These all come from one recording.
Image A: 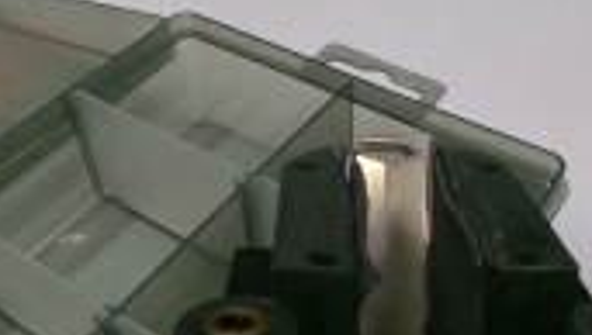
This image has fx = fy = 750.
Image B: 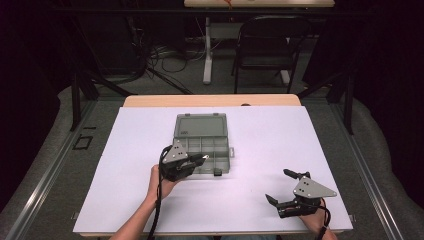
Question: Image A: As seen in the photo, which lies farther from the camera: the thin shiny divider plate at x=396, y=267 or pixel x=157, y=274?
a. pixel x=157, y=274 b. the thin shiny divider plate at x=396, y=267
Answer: a

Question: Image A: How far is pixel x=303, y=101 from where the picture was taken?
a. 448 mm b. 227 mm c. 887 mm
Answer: b

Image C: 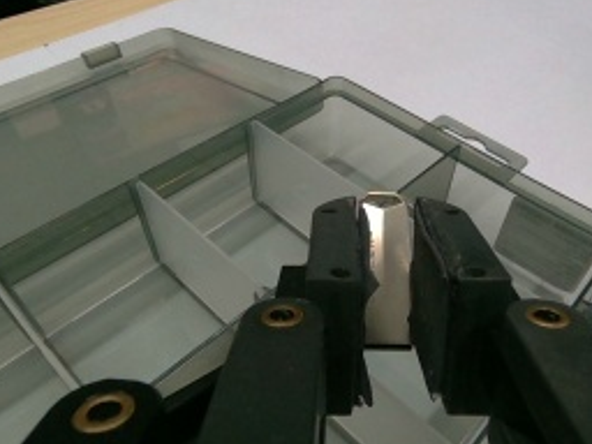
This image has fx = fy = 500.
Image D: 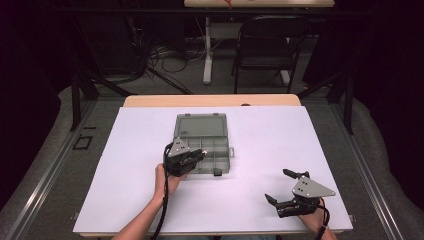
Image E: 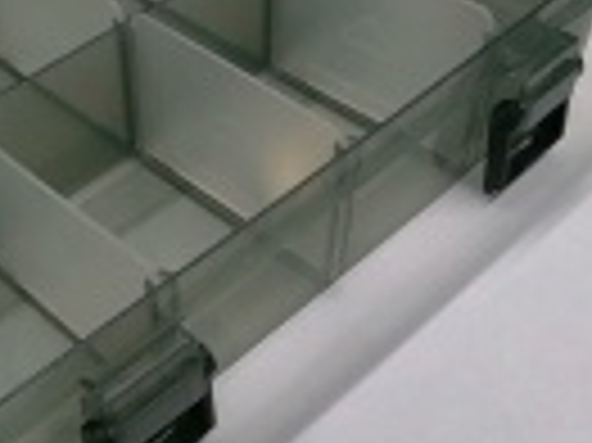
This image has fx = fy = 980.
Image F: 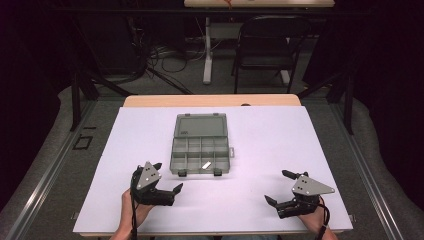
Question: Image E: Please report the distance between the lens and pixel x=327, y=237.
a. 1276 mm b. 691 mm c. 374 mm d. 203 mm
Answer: d

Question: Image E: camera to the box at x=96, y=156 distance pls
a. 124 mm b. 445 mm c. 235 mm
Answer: c

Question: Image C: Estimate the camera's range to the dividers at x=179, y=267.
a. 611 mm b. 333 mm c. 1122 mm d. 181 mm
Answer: d

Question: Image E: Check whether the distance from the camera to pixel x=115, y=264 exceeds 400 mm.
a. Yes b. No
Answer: b

